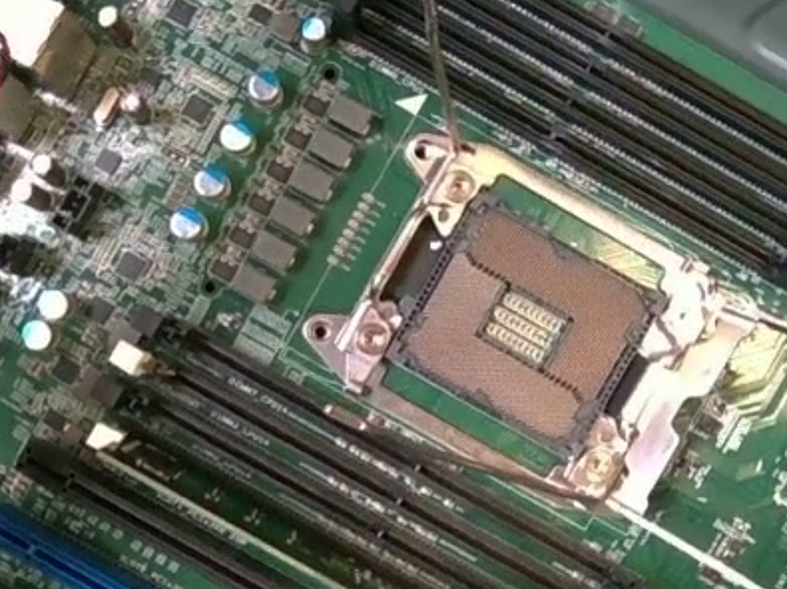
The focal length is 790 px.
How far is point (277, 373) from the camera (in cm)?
21.3
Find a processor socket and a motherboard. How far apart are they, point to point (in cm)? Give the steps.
Processor socket: at (524, 327), depth ≈ 21.3 cm
Motherboard: at (285, 359), depth ≈ 21.4 cm
Offset in the image plane ≈ 6.6 cm
Depth offset = 21.4 - 21.3 = 0.1 cm
Distance = √(offset in the image plane² + depth offset²) = √(6.6² + 0.1²) = 6.6 cm
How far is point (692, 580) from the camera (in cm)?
21.5
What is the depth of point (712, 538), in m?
0.215
